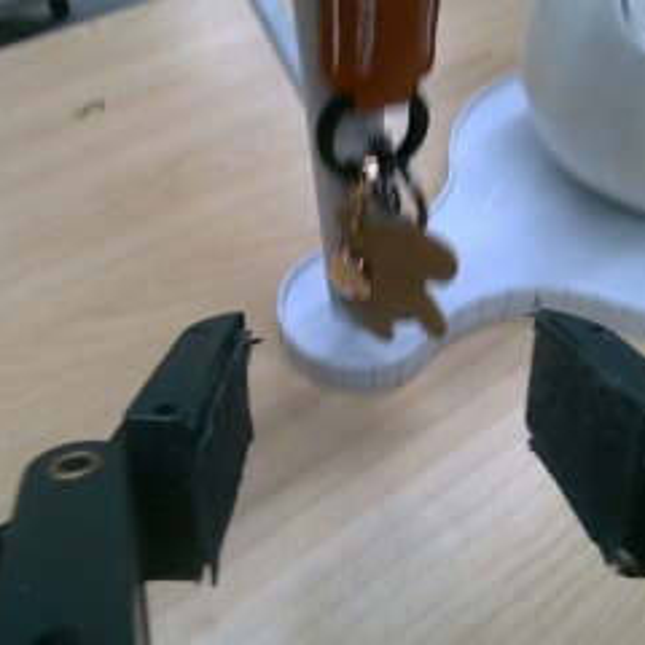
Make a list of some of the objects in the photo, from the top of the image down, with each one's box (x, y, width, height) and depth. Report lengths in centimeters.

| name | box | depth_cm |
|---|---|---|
| brown leather keychain | [320, 0, 118, 110] | 12.9 |
| brown leather keychain | [328, 153, 129, 186] | 15.6 |

